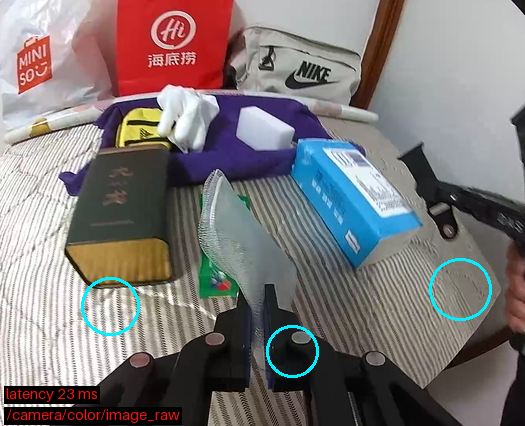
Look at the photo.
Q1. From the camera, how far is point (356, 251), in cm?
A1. Approx. 22.2 centimetres.

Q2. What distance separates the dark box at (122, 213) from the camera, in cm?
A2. Approx. 14.5 centimetres.

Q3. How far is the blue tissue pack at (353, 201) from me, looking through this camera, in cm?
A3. Approx. 21.7 centimetres.

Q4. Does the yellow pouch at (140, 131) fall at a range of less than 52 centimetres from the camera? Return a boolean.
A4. True

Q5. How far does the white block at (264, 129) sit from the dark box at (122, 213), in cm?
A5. Approx. 22.1 centimetres.

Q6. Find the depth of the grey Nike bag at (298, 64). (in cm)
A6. Approx. 45.7 centimetres.

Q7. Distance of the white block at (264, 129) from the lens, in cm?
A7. Approx. 30.8 centimetres.

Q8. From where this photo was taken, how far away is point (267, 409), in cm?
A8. Approx. 12.8 centimetres.

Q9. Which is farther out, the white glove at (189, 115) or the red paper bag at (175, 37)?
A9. The red paper bag.

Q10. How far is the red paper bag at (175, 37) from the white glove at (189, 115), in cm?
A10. Approx. 25.1 centimetres.

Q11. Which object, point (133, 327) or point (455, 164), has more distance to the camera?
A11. Point (455, 164).

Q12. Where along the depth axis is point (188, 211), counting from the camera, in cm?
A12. Approx. 24.4 centimetres.

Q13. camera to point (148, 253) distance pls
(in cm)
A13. Approx. 14.9 centimetres.

